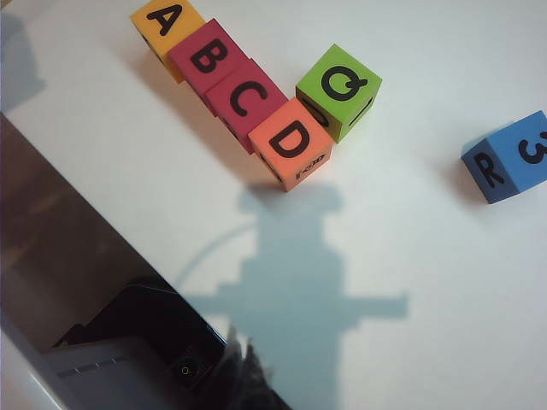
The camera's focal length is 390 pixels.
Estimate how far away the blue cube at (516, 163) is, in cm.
29.9
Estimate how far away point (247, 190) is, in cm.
36.2
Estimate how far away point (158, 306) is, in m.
0.98
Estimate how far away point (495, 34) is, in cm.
37.3
